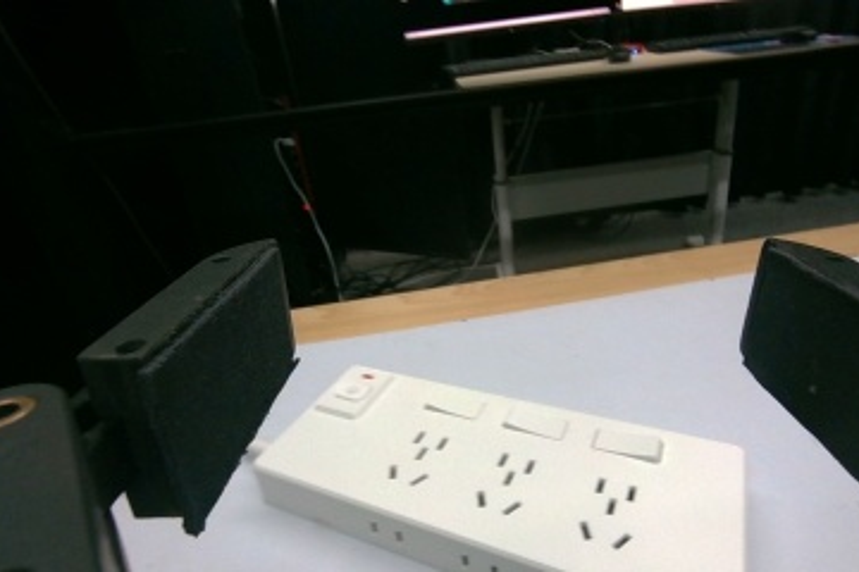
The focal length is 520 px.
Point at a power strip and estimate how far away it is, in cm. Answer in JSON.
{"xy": [492, 482], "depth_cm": 22.6}
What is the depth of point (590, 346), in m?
0.356
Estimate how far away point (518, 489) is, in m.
0.221
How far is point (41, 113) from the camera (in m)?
1.032
